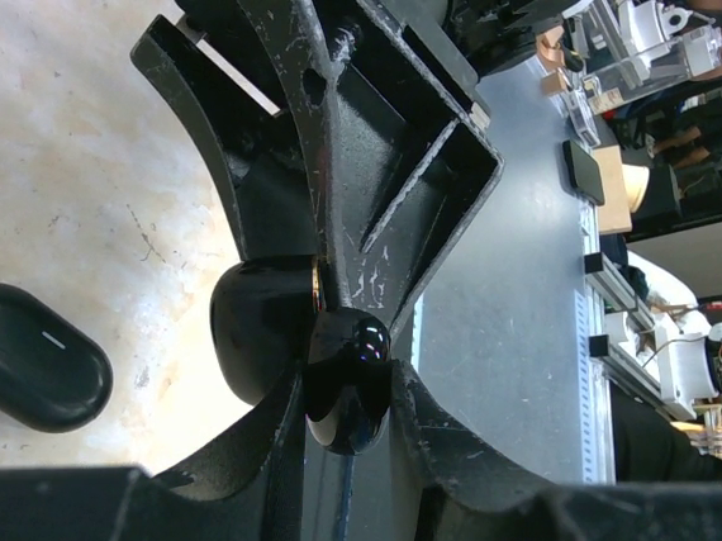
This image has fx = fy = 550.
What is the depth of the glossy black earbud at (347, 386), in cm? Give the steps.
Real size ≈ 3.6 cm
Edges: (347, 309), (347, 452)
Apparent size = 452 - 309 = 143 px
Distance = focal length × real size / apparent size = 550 × 3.6 / 143 = 13.8 cm
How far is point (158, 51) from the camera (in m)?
0.172
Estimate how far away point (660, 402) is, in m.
0.901
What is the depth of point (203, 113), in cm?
17.8
